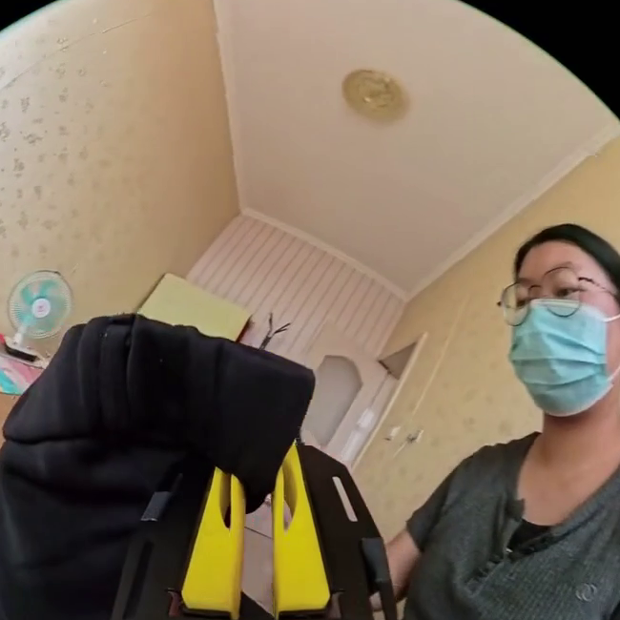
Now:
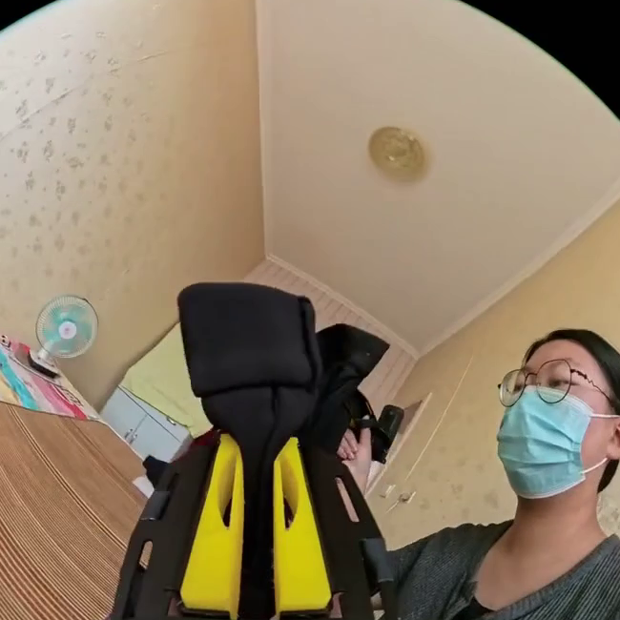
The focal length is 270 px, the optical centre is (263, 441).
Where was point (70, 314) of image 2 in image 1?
[42, 291]
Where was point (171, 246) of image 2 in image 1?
[140, 209]
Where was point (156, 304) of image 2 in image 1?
[132, 269]
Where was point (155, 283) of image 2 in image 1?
[128, 249]
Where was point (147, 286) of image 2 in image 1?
[120, 253]
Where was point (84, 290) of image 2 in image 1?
[54, 264]
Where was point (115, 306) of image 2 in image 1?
[89, 277]
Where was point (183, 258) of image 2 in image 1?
[154, 220]
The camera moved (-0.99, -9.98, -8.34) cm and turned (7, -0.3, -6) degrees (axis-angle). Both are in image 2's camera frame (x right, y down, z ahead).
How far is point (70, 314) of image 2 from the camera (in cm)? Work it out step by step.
Match in image 1: (42, 291)
Lens distortion: too large to triangulate
Estimated depth: about 125.8 cm
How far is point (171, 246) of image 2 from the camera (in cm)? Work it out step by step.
Match in image 1: (140, 209)
Lens distortion: too large to triangulate
Estimated depth: about 181.9 cm
